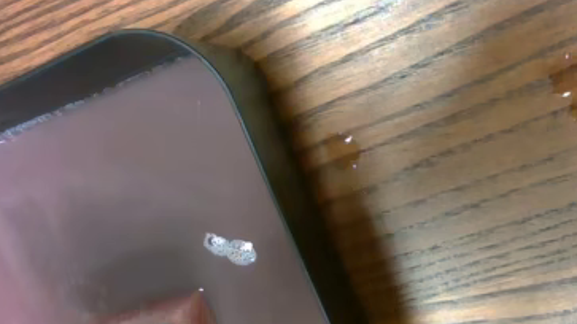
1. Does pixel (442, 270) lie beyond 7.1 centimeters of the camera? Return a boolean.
true
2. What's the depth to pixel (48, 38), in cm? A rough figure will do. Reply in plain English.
Relative to the camera, pixel (48, 38) sits at a depth of 19 centimeters.
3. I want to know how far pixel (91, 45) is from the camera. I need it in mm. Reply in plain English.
The depth of pixel (91, 45) is 138 millimeters.
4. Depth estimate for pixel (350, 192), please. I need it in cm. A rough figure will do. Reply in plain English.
Seen from the camera, pixel (350, 192) lies at a depth of 17 centimeters.
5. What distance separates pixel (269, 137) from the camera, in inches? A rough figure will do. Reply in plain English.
Pixel (269, 137) has a depth from the camera of 6 inches.
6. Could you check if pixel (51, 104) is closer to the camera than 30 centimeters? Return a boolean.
true
